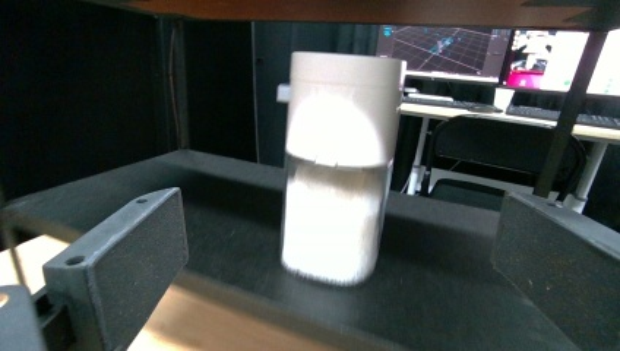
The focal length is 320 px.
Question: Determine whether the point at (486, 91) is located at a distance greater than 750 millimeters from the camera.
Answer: Yes.

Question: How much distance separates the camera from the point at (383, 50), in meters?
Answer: 1.779 meters.

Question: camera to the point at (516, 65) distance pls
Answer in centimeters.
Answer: 149.3 centimeters.

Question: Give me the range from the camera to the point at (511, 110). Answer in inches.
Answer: 55.6 inches.

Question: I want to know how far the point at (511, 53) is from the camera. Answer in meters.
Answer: 1.494 meters.

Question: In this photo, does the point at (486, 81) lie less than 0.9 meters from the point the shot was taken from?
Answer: No.

